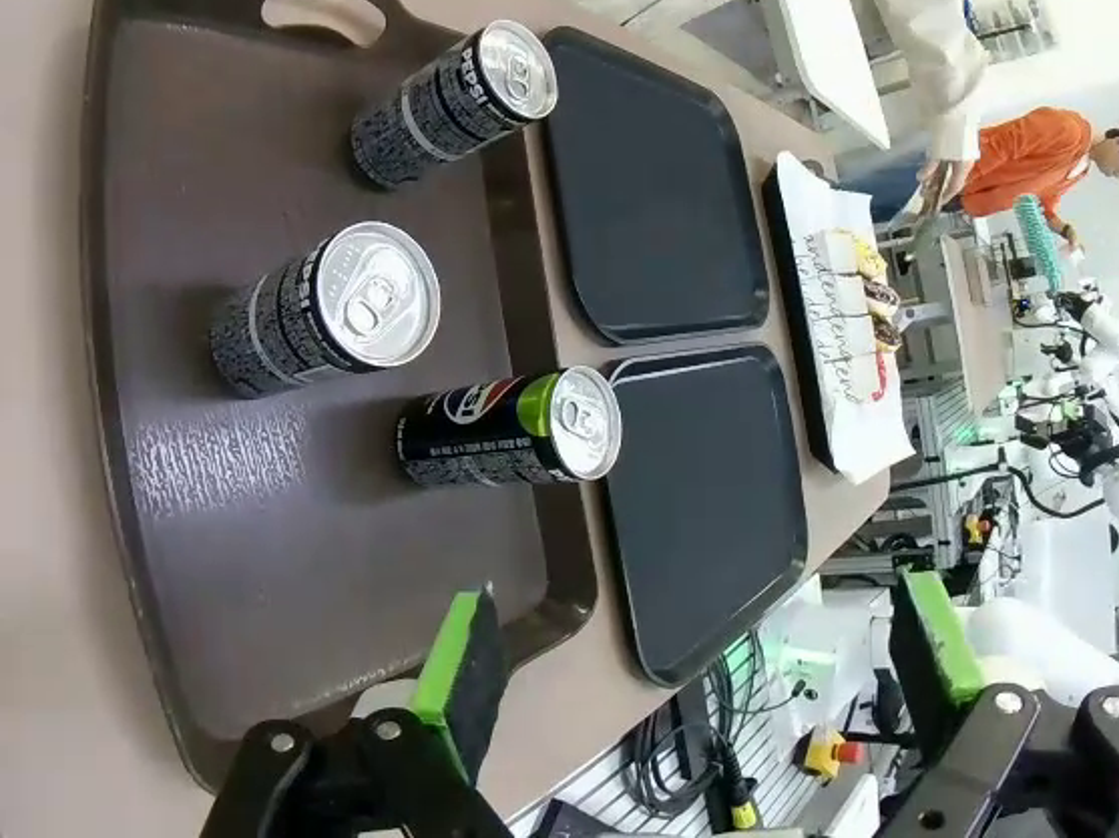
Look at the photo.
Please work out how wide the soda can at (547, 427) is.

Close to 4.9 centimeters.

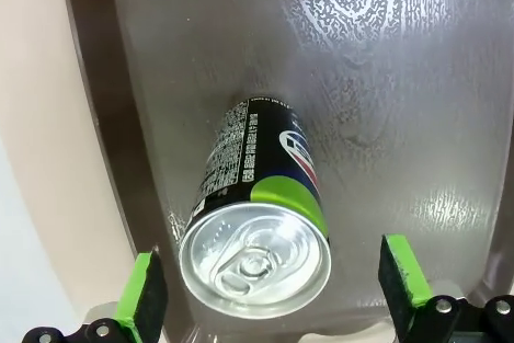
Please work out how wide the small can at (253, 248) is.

Close to 4.4 centimeters.

